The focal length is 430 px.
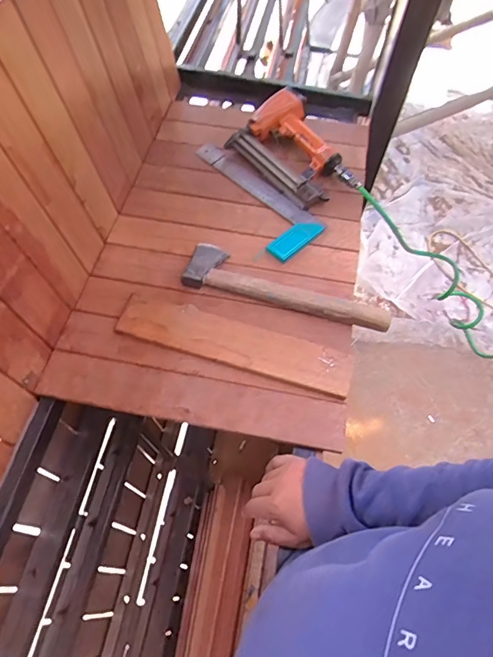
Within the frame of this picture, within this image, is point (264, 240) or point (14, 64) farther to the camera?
point (264, 240)

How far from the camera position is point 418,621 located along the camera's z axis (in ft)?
0.719

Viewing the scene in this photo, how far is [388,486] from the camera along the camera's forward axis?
0.467 metres

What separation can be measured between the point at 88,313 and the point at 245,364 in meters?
0.244

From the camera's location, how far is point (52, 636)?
655mm

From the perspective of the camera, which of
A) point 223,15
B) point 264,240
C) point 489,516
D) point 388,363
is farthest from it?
point 388,363

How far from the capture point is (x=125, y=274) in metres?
0.669

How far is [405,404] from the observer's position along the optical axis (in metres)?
1.456

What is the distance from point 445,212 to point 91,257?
5.843 ft

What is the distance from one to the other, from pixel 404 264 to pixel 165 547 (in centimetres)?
138.5

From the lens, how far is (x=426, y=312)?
1660 mm

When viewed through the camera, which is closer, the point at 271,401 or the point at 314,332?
the point at 271,401

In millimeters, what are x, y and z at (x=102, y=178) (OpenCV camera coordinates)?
(-227, -237, 681)

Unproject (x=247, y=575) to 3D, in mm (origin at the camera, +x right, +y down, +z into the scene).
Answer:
(2, 666, 1165)

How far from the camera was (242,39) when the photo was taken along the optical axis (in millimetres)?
1407

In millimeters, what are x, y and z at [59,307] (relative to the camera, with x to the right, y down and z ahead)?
(-263, -29, 609)

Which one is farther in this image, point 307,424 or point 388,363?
point 388,363

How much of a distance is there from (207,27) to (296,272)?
83.3cm

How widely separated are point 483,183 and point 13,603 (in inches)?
96.88

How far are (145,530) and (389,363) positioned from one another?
0.977 meters

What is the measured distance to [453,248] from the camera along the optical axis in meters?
1.881

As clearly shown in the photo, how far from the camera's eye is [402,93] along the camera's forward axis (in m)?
0.885

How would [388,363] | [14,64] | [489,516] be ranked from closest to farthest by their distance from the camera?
[489,516], [14,64], [388,363]
